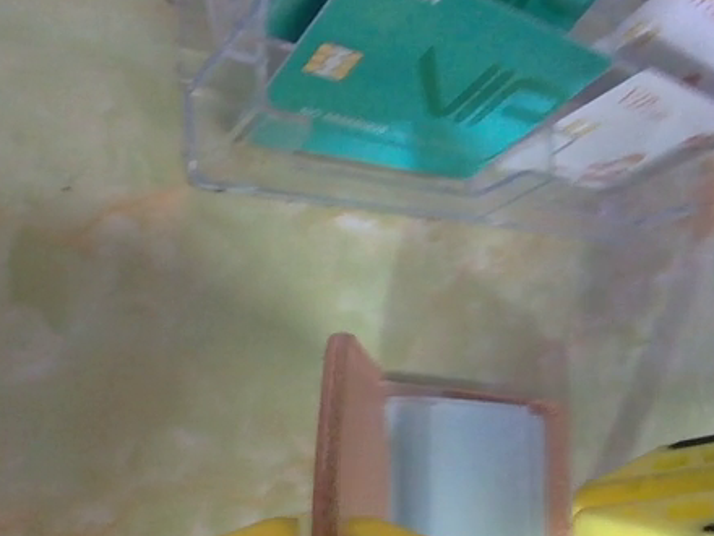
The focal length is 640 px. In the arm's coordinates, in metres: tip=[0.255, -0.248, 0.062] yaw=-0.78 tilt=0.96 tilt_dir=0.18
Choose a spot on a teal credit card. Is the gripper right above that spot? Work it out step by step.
Teal credit card: at (416, 73)
Going straight down, the gripper lands at: (173, 491)
Gap right in the picture ≈ 0.036 m
Gap up in the picture ≈ 0.093 m
Picture right, in the arm's axes = (cos(yaw), sin(yaw)) = (cos(-0.78), sin(-0.78)) = (0.711, -0.703)
Picture up, in the arm's axes = (-sin(yaw), cos(yaw)) = (0.703, 0.711)
Move = gap right * picture right + gap up * picture up = 0.036 * (0.711, -0.703) + 0.093 * (0.703, 0.711) = (0.091, 0.041) m
New position = tip + move = (0.255, -0.248) + (0.091, 0.041) = (0.346, -0.207) m
Distance to move = sqrt(0.091^2 + 0.041^2) = 0.100 m
Lined up (within 0.02 m)? 0.100 >= 0.02, so no
